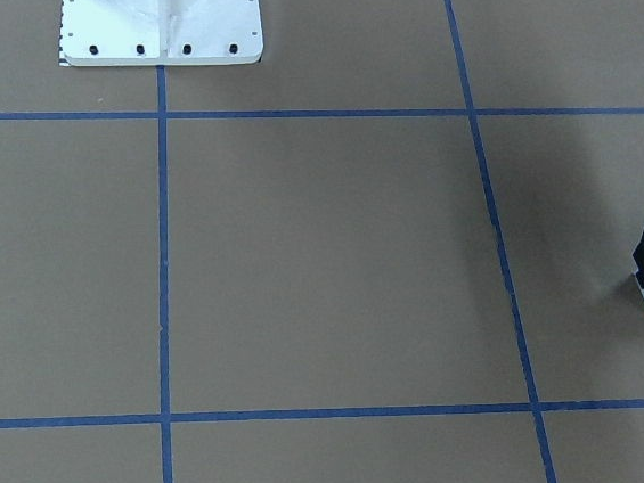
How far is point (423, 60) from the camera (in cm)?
106.2
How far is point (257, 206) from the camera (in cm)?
95.3
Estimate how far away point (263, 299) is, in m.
0.90
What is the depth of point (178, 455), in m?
0.82
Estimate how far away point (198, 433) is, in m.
0.83
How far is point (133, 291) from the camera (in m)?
0.89
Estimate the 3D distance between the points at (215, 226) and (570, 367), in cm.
43.3
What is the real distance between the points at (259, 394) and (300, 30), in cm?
52.6
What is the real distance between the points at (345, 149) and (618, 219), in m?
0.34
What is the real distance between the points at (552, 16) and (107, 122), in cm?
64.3
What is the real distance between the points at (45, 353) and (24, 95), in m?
0.36
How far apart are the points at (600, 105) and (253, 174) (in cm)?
47.8
